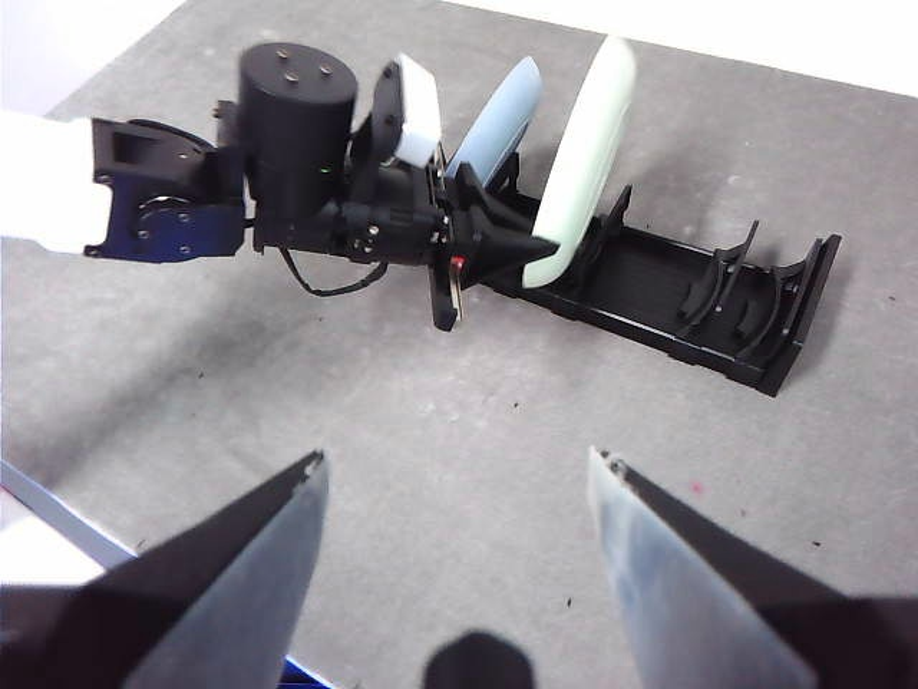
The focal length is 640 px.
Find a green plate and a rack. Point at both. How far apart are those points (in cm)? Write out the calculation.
Green plate: pixel (587, 145), depth ≈ 42.8 cm
Rack: pixel (687, 309), depth ≈ 57.2 cm
Difference across the image ≈ 15.3 cm
Depth difference = 57.2 - 42.8 = 14.4 cm
Straight-line distance = √(difference across the image² + depth difference²) = √(15.3² + 14.4²) = 21.0 cm
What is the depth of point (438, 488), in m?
0.528
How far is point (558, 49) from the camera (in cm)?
81.9
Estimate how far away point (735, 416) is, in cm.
53.3
